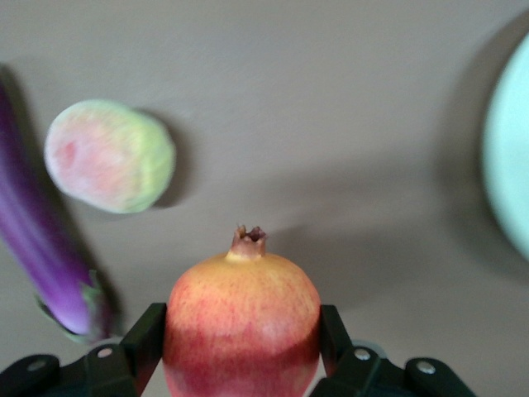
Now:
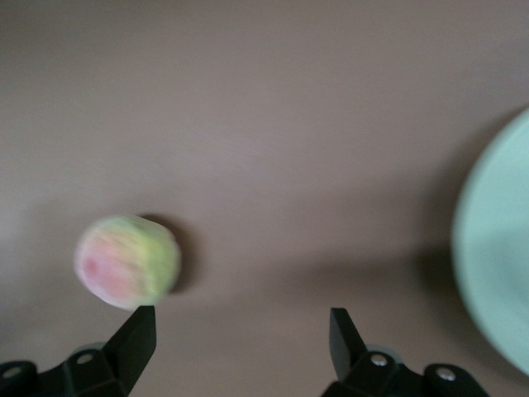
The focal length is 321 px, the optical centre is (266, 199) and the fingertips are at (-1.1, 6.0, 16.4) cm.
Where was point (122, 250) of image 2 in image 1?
[113, 133]
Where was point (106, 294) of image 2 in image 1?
[85, 185]
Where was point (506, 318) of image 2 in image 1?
out of view
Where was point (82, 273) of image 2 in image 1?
[52, 161]
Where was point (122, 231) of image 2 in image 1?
[111, 111]
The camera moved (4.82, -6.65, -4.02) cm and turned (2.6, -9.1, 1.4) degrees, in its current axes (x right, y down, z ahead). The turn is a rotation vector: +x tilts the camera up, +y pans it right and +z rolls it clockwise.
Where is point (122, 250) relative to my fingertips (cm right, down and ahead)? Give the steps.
In image 1: (113, 133)
Lens distortion: small
Without the rotation = (113, 133) rotated by (-2.6, 9.1, -1.4) degrees = (171, 154)
Parallax in y = 154 − 250 = -96 px
Pixels from centre = 154 − 199 = -45 px
Depth = (focal length × move down − pixels from centre × move ahead) / parallax = (321 × (-6.65) − (-45) × (-4.02)) / (-96) = (-2134.65 − 180.9) / (-96) = -2315.55 / (-96) = 24.1 cm
Right of the camera = (x − centre x) × depth / focal length = (122 − 266) × 24.1 / 321 = -10.8 cm
Down from the camera = (y − centre y) × depth / focal length = (250 − 199) × 24.1 / 321 = 3.8 cm
From the fingertips = (right, down, depth) − fingertips = (-10.8, 3.8, 24.1) − (-1.1, 6.0, 16.4) = (-9.7, -2.2, 7.7) cm
Between the fingers? no
